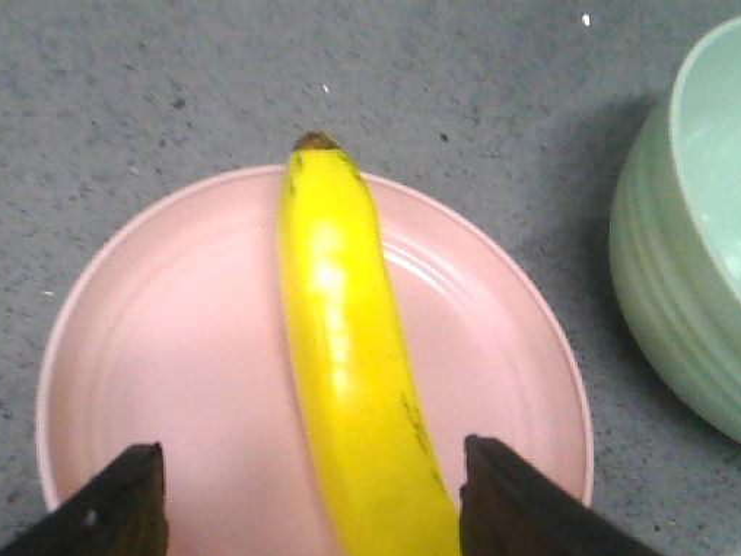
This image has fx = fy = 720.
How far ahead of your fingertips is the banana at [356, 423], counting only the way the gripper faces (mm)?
The banana at [356, 423] is 94 mm ahead.
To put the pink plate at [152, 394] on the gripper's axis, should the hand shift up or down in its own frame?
It's down.
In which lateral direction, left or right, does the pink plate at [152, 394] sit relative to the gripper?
It's left for the pink plate at [152, 394].
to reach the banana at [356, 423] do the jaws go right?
yes
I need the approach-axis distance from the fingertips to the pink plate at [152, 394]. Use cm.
That'd be 13.2 cm.
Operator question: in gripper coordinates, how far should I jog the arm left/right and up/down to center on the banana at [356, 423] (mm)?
You'd move 14 mm right and 33 mm down.
